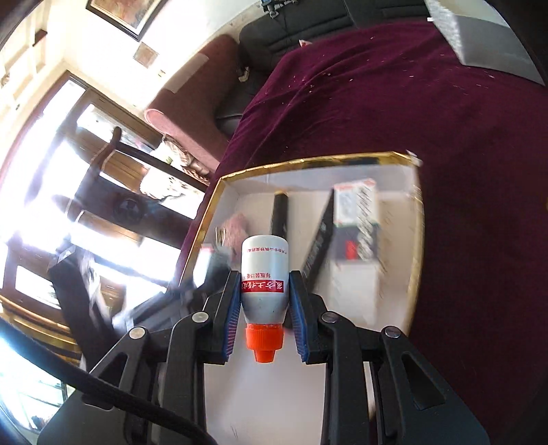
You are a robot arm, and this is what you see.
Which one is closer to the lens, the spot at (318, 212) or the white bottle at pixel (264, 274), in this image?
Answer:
The white bottle at pixel (264, 274).
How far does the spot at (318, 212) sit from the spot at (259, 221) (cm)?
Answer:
7.5 centimeters.
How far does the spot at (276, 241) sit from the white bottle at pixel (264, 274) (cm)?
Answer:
1.9 centimeters.
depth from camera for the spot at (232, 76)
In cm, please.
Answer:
123.8 centimeters.
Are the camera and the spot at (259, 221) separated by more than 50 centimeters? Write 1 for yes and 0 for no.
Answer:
0
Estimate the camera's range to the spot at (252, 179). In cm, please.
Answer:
25.2 centimeters.
